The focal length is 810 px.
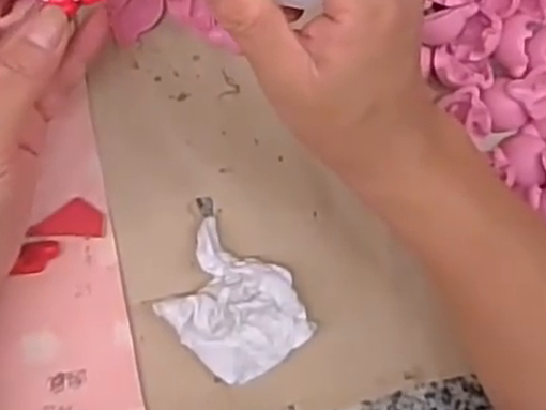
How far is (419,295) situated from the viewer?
0.409 metres

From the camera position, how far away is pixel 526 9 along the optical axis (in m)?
0.403

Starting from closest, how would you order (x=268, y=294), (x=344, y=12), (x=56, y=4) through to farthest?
(x=344, y=12), (x=56, y=4), (x=268, y=294)

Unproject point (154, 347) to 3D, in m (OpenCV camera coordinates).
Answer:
(-0.057, 0.068, 0.396)

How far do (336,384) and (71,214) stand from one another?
153 millimetres

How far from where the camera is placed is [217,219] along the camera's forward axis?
15.82 inches

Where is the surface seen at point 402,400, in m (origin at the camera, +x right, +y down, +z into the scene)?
(0.064, 0.096, 0.406)

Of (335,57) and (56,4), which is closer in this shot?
(335,57)

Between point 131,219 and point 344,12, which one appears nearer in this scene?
point 344,12

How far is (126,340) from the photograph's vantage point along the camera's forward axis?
1.285 ft

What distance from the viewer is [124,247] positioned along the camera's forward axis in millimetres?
397

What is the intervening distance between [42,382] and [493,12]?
0.912ft

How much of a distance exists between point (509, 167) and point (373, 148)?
11.4 cm

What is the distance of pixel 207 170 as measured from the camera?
1.321ft

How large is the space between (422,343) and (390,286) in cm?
3.2

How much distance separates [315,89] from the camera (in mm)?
289

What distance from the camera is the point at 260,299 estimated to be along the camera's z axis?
0.385m

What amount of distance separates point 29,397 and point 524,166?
26.1 centimetres

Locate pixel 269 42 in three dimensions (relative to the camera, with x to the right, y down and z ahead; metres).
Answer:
(-0.001, -0.056, 0.277)

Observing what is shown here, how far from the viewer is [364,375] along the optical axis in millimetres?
405

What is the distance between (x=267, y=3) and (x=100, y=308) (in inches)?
7.37

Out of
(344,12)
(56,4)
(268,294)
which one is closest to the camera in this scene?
(344,12)

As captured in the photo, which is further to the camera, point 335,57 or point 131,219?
point 131,219
